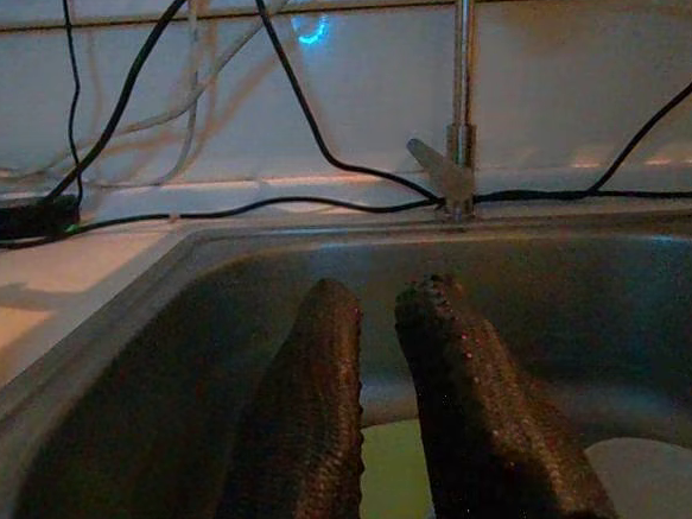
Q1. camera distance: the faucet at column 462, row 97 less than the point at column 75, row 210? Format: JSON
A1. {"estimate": true}

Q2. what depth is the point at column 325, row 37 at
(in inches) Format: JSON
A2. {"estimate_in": 17.6}

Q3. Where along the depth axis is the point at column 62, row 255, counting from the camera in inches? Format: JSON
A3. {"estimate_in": 16.6}

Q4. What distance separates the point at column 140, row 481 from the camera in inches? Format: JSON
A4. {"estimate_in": 10.3}

